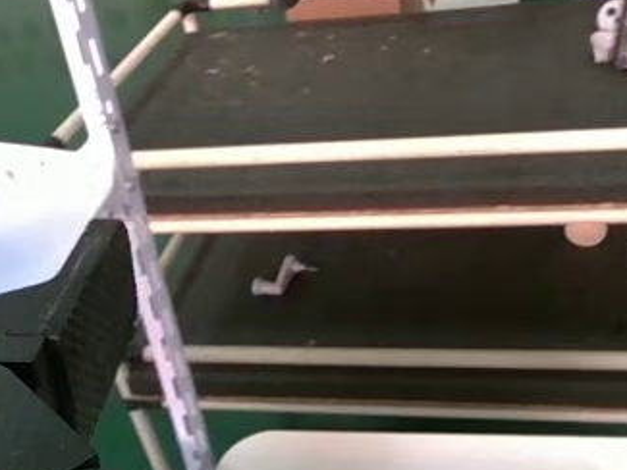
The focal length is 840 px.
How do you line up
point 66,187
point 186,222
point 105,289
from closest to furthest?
point 105,289
point 66,187
point 186,222

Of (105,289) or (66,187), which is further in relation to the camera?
(66,187)

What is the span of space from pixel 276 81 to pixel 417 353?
53.1 centimetres

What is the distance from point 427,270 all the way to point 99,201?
107.2 cm

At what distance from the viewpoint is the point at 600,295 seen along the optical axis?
1567 mm

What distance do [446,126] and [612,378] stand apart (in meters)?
0.532

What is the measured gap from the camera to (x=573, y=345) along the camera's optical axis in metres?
1.462

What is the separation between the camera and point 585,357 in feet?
4.612

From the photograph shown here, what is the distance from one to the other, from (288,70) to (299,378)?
54.8 centimetres

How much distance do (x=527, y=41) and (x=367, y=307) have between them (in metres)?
0.575

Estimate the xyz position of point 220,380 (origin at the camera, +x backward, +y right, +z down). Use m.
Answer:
(-1.500, -0.161, 0.255)

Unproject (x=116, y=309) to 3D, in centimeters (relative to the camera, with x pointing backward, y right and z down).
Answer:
(-14.9, -3.4, 1.3)

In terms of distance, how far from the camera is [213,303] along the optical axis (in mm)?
1602

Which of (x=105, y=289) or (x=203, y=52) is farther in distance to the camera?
(x=203, y=52)

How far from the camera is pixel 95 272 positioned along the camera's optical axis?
139mm

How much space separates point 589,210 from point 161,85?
785 millimetres

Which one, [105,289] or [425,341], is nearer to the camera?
[105,289]

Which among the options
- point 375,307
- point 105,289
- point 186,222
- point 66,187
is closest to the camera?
point 105,289

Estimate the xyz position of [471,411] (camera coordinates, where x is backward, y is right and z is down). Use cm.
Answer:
(-138.7, 26.2, 29.0)

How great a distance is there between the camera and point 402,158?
1.162 metres

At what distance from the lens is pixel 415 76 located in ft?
4.707

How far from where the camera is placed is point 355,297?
1597mm

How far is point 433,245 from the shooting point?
1710 millimetres
